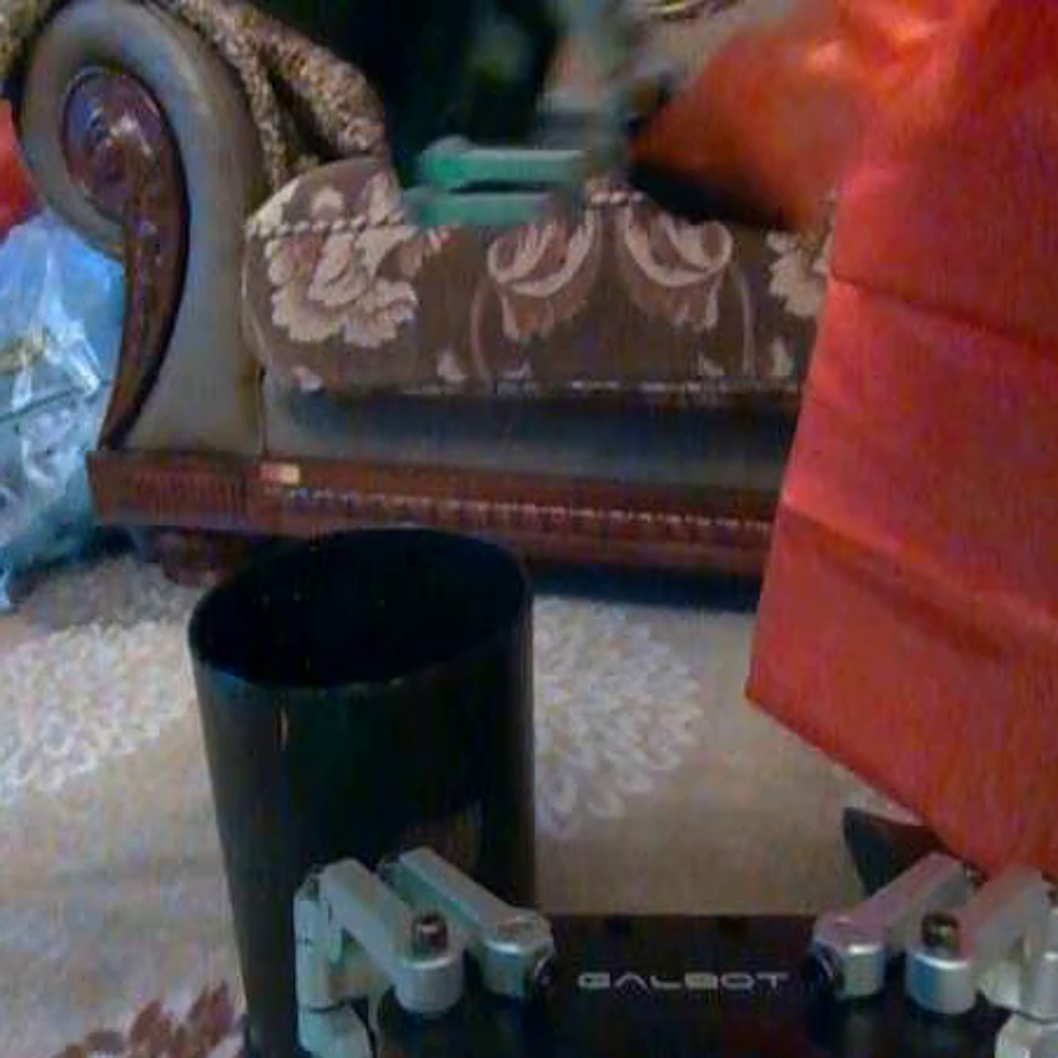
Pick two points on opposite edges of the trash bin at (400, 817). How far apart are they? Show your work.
Physical span ≈ 19.2 cm
Opposite edges: (222, 842), (531, 799)
Span in the image = √((531 − 222)² + (842 − 799)²) = 312 px
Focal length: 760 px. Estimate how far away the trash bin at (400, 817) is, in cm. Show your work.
Distance = focal length × physical span ÷ span in the image = 760 × 19.2 ÷ 312 = 46.8 cm
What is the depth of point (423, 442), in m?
1.04
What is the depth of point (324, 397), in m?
1.03
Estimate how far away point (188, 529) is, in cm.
110.7
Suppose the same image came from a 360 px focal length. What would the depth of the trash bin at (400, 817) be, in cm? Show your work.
Distance = focal length × physical span ÷ span in the image = 360 × 19.2 ÷ 312 = 22.2 cm
